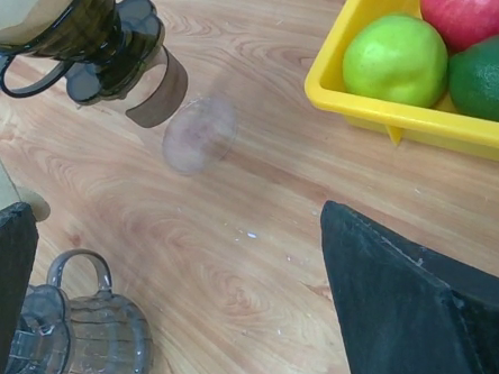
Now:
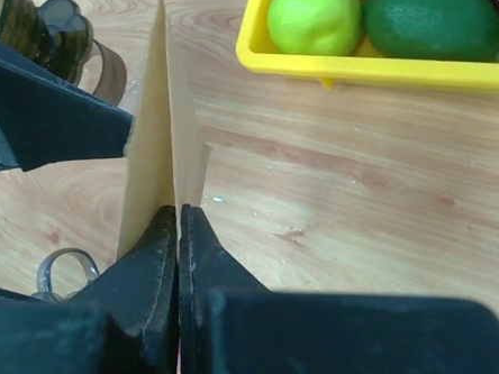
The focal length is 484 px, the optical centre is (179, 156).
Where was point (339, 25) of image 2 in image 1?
[421, 75]
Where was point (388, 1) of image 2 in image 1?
[480, 58]
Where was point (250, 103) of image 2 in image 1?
[306, 144]
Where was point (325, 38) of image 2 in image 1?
[402, 87]
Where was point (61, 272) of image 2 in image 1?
[72, 276]
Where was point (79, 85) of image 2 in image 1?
[134, 88]
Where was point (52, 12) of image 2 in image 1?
[129, 10]
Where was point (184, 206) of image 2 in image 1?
moved
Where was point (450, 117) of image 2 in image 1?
out of view
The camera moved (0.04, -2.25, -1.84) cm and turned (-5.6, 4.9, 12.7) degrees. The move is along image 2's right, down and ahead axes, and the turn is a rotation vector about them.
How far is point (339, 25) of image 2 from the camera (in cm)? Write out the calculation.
In image 1: (421, 75)
Lens distortion: small
Corrected for the turn = (421, 75) rotated by (5.6, -4.9, -12.7) degrees = (349, -17)
Disparity in y = -17 - 25 = -42 px
Pixels from centre = -17 - 156 = -173 px
Depth = (focal length * move down - pixels from centre * move ahead) / disparity = (484 * (-2.25) - (-173) * (-1.84)) / (-42) = (-1089 - 318.32) / (-42) = -1407.32 / (-42) = 33.5 cm
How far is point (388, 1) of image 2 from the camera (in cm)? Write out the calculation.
In image 1: (480, 58)
Lens distortion: small
Corrected for the turn = (480, 58) rotated by (5.6, -4.9, -12.7) degrees = (401, -45)
Disparity in y = -45 - 1 = -46 px
Pixels from centre = -45 - 156 = -201 px
Depth = (focal length * move down - pixels from centre * move ahead) / disparity = (484 * (-2.25) - (-201) * (-1.84)) / (-46) = (-1089 - 369.84) / (-46) = -1458.84 / (-46) = 31.7 cm
